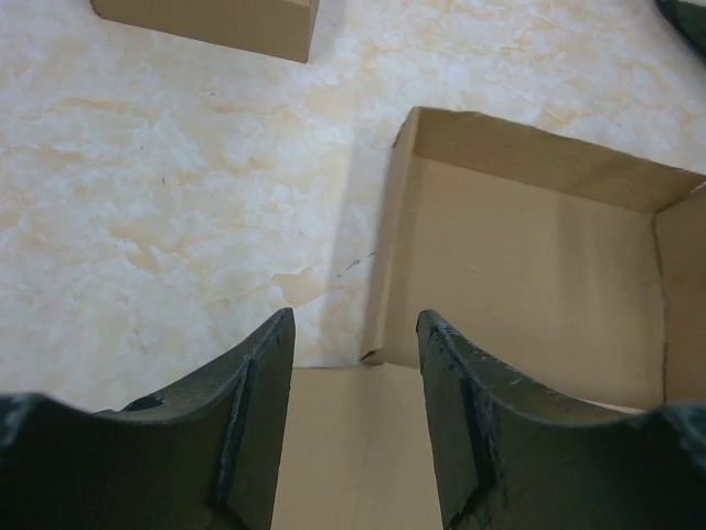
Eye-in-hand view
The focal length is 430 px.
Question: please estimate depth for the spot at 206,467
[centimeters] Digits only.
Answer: 6.6

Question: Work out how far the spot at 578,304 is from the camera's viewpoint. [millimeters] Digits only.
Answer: 360

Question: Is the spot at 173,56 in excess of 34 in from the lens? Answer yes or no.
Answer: No

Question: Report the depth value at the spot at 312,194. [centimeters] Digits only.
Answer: 35.1

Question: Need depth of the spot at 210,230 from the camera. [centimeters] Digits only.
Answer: 32.5

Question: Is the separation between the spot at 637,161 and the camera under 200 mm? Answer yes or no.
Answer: No

